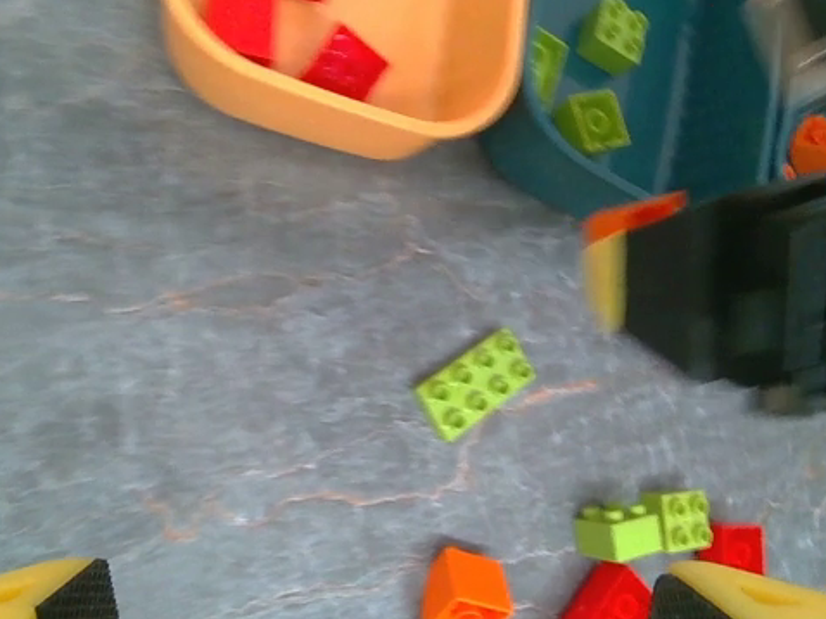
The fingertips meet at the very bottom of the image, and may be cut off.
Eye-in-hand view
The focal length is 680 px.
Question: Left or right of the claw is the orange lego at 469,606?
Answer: Right

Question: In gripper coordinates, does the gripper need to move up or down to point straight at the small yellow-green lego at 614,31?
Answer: Up

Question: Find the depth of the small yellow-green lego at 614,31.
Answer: 39.6 cm

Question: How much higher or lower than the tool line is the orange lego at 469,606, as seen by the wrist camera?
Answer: Down 17.7 cm

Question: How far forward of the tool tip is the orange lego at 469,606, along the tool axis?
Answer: 16.2 cm

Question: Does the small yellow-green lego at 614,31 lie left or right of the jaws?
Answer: Right

